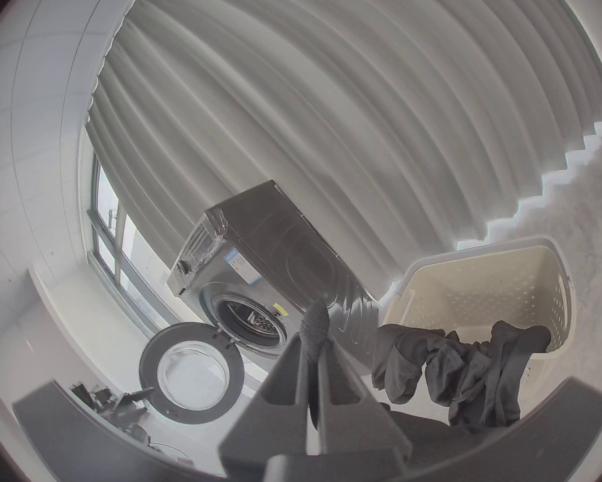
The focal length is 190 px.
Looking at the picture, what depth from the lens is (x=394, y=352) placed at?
0.307 m

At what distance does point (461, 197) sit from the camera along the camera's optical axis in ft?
2.010

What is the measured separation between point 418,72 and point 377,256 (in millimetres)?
849

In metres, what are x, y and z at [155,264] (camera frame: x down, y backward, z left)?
(0.325, -2.126, 1.932)

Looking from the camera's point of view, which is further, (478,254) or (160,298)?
(160,298)

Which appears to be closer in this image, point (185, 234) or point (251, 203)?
point (251, 203)

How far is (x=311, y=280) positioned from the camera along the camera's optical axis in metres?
0.642

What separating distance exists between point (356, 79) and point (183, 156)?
1012 mm

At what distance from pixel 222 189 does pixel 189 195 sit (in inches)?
9.63

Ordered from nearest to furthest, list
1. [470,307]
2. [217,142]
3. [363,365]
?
[470,307] < [363,365] < [217,142]

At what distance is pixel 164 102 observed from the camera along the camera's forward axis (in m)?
0.779

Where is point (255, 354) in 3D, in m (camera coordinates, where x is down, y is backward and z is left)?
(0.544, -0.813, 0.221)

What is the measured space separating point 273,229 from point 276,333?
1.595 ft

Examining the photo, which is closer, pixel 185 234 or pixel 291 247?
pixel 291 247

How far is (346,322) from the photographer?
660mm

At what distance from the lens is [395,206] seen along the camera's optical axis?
2.567 feet

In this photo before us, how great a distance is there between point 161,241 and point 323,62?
59.79 inches

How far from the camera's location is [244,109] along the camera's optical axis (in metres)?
0.753

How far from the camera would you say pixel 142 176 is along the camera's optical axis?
3.480ft

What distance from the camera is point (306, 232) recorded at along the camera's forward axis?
786 mm

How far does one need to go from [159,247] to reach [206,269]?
1.066 meters

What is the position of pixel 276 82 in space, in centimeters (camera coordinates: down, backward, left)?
(-67.8, -64.7, 11.4)

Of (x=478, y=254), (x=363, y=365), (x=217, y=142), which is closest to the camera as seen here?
(x=478, y=254)
